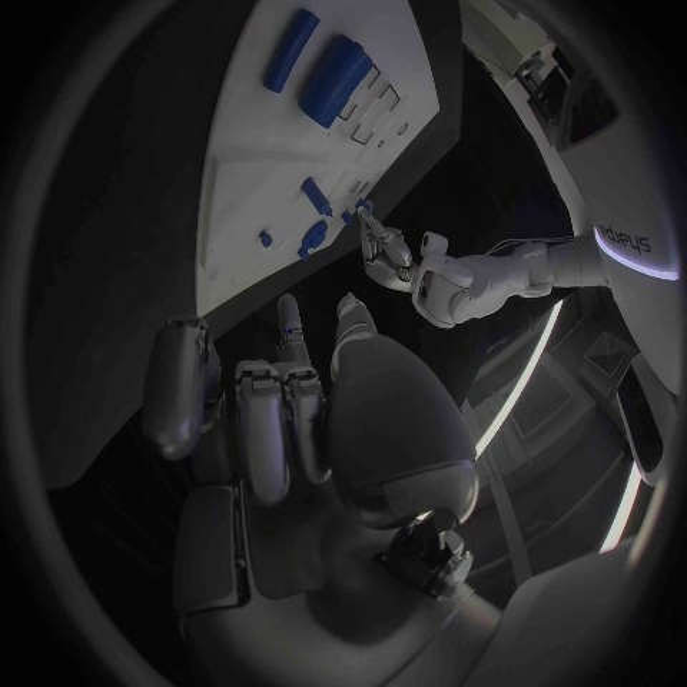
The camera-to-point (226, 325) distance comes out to 0.390 metres.
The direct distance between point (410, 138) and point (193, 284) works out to 0.421 metres.
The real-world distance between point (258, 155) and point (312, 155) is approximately 0.079 metres.
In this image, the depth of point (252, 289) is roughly 0.367 metres.
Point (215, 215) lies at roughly 0.132 metres from the camera.
